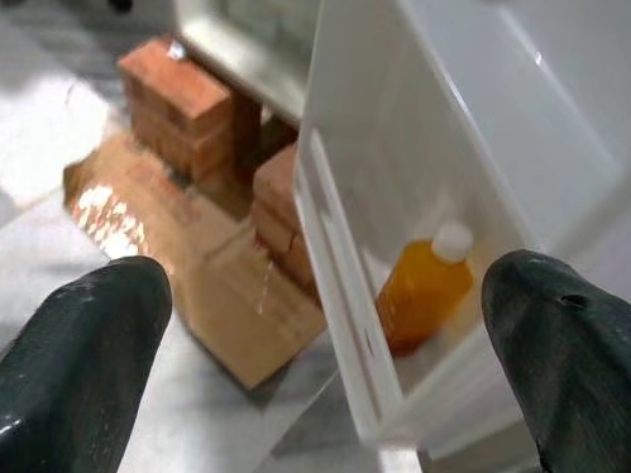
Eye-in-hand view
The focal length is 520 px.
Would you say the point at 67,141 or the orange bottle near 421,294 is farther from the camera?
The point at 67,141.
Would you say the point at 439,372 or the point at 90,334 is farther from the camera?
The point at 439,372.
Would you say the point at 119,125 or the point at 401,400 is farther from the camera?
The point at 119,125.
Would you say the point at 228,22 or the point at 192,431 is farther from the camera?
The point at 228,22.
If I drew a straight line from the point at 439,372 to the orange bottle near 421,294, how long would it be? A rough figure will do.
131 millimeters.
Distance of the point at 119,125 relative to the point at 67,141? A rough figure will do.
110 millimeters.
